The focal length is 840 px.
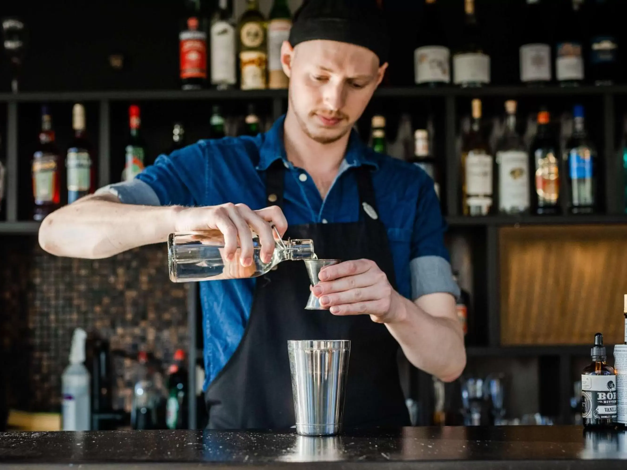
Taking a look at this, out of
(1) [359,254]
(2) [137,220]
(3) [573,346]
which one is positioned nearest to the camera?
(2) [137,220]

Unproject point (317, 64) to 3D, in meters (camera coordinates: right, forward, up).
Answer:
(0.01, 1.75, 0.36)

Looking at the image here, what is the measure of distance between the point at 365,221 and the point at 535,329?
922 mm

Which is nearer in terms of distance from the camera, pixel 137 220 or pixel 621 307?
pixel 137 220

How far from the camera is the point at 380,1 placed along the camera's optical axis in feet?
8.78

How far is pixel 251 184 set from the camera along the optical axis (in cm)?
183

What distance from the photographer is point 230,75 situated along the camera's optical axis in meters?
2.52

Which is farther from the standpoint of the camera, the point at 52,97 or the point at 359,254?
the point at 52,97

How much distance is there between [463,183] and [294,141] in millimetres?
872

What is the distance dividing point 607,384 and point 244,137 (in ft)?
3.22

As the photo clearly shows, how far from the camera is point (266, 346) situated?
1661 mm

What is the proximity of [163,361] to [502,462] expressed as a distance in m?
1.86

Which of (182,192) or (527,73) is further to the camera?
(527,73)

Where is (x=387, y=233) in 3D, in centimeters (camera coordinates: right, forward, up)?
(16, 185, 0)

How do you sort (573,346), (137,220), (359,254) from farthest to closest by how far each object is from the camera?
(573,346) → (359,254) → (137,220)

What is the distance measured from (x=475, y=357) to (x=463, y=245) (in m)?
0.36

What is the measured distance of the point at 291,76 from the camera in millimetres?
1818

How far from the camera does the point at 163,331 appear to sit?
8.94 feet

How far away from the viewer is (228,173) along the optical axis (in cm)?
182

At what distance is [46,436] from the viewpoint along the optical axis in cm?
123

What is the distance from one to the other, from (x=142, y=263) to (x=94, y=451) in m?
1.71

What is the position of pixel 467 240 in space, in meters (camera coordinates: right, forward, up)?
(0.50, 2.73, -0.02)

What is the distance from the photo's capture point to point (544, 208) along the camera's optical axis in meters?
2.54
